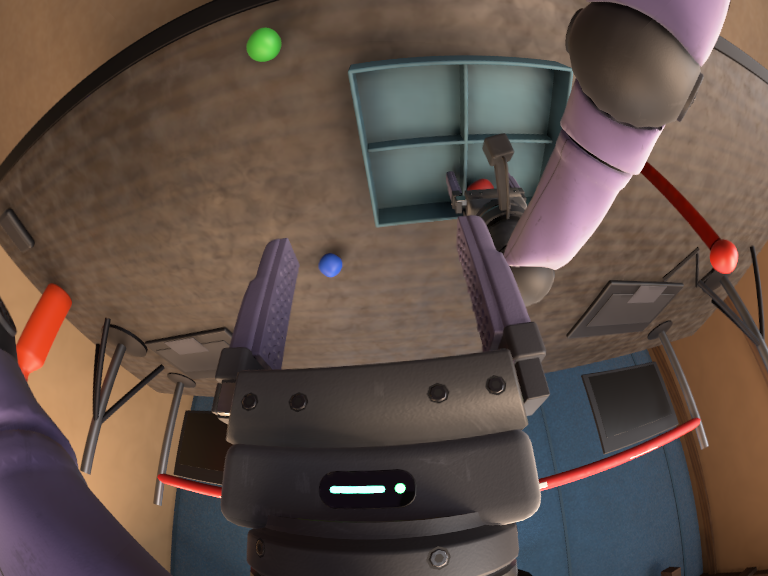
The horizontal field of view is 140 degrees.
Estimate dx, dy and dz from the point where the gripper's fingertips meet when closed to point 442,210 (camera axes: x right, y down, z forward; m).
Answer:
(0.089, -0.092, 0.310)

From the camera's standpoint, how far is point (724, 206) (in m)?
0.423

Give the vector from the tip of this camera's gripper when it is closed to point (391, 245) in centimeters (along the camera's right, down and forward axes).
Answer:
(1.7, -5.3, 40.1)

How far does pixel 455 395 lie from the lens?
0.064 metres

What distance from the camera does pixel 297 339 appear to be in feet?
2.460

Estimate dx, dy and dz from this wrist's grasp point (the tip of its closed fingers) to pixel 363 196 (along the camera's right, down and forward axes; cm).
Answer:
(-2.6, -11.6, 32.4)

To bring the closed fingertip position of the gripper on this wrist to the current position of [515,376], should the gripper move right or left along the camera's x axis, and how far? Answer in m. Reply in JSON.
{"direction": "right", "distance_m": 0.034}

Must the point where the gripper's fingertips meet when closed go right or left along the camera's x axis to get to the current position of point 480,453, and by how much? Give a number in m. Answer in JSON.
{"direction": "right", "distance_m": 0.023}

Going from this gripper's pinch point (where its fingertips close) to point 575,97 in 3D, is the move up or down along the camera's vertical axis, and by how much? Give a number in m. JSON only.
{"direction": "up", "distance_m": 0.101}

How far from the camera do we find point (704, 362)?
1.628 metres

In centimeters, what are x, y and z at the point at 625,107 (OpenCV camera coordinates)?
(12.7, -9.5, 11.1)

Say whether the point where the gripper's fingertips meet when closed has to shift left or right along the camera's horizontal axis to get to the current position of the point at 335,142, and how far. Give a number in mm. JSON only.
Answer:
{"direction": "left", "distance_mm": 60}

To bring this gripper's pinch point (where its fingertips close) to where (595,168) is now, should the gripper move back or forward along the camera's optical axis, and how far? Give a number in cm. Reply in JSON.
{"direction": "forward", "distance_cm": 3.3}

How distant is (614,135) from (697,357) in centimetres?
313.6

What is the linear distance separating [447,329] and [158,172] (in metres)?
0.679

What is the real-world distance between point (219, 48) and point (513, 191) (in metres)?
0.405

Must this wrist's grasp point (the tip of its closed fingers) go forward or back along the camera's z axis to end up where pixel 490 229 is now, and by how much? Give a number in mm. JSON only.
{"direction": "forward", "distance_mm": 181}

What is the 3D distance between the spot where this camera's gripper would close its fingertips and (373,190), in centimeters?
29.3

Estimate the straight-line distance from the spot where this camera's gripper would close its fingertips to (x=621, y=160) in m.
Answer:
0.163

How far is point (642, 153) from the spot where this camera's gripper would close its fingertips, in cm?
17.3
